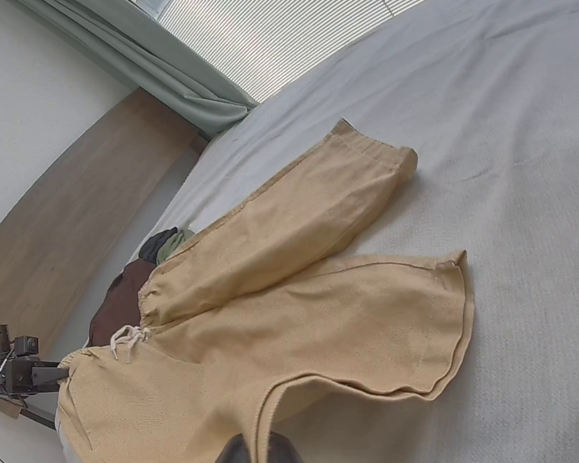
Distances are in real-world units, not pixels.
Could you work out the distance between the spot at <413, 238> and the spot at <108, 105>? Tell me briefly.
Roughly 57.2 inches.
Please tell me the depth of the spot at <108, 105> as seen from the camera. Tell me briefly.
Maybe 45.2 inches.
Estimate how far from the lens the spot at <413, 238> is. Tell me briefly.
Roughly 8.6 inches from the viewpoint.
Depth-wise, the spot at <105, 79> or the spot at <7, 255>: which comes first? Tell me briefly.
Closer: the spot at <7, 255>
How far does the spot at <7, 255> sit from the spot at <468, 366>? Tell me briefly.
roughly 46.1 inches
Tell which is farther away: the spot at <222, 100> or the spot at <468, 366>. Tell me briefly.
The spot at <222, 100>.
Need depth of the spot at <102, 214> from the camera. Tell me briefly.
Approximately 38.1 inches.
